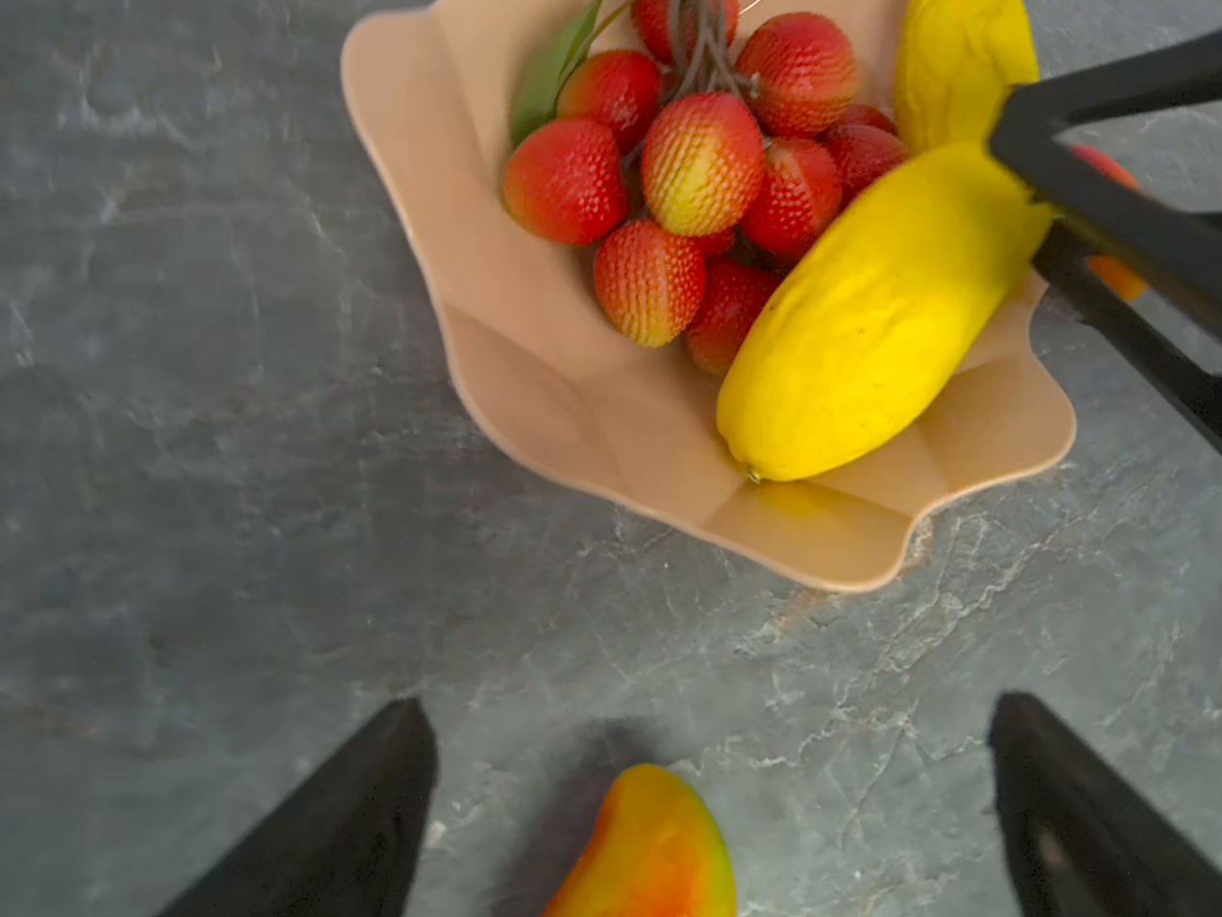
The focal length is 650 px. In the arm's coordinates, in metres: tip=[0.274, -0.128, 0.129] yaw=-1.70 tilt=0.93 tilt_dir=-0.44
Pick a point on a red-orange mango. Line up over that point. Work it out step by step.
Red-orange mango: pixel (647, 880)
Where the gripper would land: (538, 705)
Gap right in the picture ≈ 0.023 m
Gap up in the picture ≈ -0.035 m
Picture right, in the arm's axes = (cos(yaw), sin(yaw)) = (cos(-1.70), sin(-1.70)) = (-0.129, -0.992)
Picture up, in the arm's axes = (-sin(yaw), cos(yaw)) = (0.992, -0.129)
Move = gap right × picture right + gap up × picture up = 0.023 × (-0.129, -0.992) + (-0.035) × (0.992, -0.129) = (-0.038, -0.018) m
New position = tip + move = (0.274, -0.128) + (-0.038, -0.018) = (0.236, -0.146) m
Distance to move = √((-0.038)² + (-0.018)²) = 0.042 m
Lined up before the move (within 0.02 m)? 0.042 ≥ 0.02, so no
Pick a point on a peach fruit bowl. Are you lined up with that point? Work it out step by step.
Peach fruit bowl: pixel (561, 400)
Where the gripper would land: (538, 705)
Gap right in the picture ≈ -0.008 m (measured parallel to the ground, though from here the point appears right of the landing spot)
Gap up in the picture ≈ 0.075 m
Picture right, in the arm's axes = (cos(yaw), sin(yaw)) = (cos(-1.70), sin(-1.70)) = (-0.129, -0.992)
Picture up, in the arm's axes = (-sin(yaw), cos(yaw)) = (0.992, -0.129)
Move = gap right × picture right + gap up × picture up = -0.008 × (-0.129, -0.992) + 0.075 × (0.992, -0.129) = (0.075, -0.002) m
New position = tip + move = (0.274, -0.128) + (0.075, -0.002) = (0.349, -0.130) m
Distance to move = √(0.075² + (-0.002)²) = 0.075 m
Lined up (within 0.02 m)? 0.075 ≥ 0.02, so no
